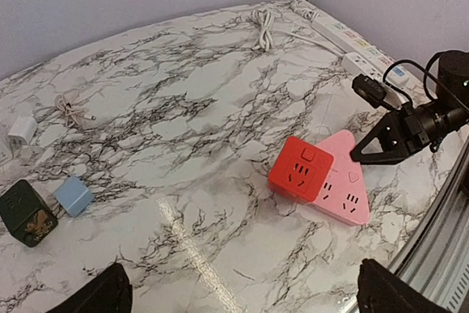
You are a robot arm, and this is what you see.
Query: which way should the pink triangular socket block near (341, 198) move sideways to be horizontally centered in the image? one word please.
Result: left
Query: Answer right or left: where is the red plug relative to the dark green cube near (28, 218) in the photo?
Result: right
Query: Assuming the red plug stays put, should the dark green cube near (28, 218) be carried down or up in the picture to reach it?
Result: up
